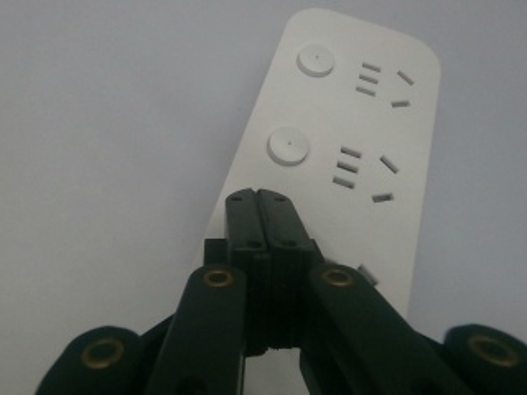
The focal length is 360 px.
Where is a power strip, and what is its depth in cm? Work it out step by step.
Position in the image: (335, 144)
Endpoints: (252, 115), (424, 183)
Size in pixels = sqrt((424 - 252)^2 + (183 - 115)^2) = 185 px
Physical size: about 6.5 cm
Distance from the camera = focal length * physical size / size in pixels = 360 * 6.5 / 185 = 12.6 cm
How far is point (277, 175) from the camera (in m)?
0.123
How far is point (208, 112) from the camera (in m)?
0.169
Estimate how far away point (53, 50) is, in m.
0.176
